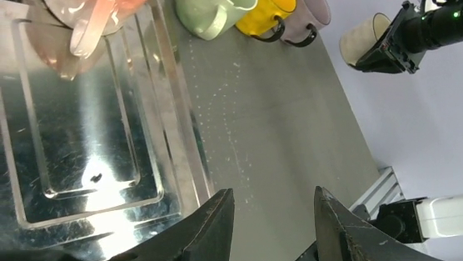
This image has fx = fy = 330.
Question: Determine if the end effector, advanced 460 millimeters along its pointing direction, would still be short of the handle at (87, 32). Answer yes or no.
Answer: No

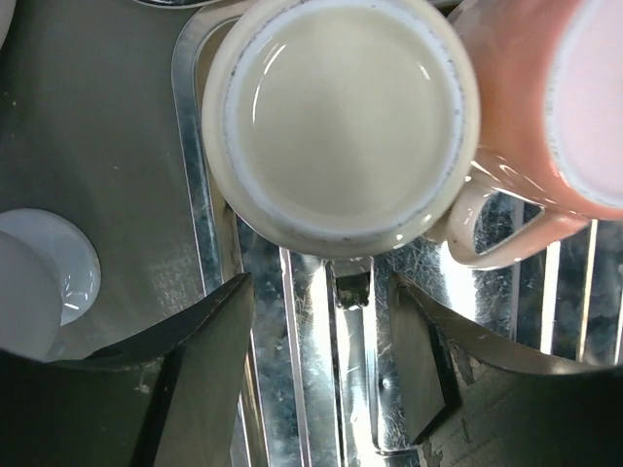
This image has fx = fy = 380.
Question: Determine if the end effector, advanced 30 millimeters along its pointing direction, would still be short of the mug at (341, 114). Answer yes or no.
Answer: No

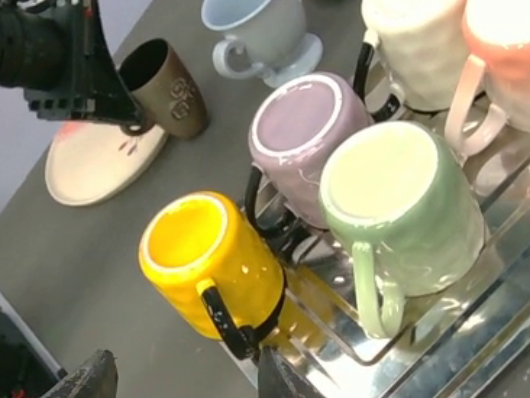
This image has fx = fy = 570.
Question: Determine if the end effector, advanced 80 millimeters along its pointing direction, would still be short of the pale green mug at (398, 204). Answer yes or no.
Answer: Yes

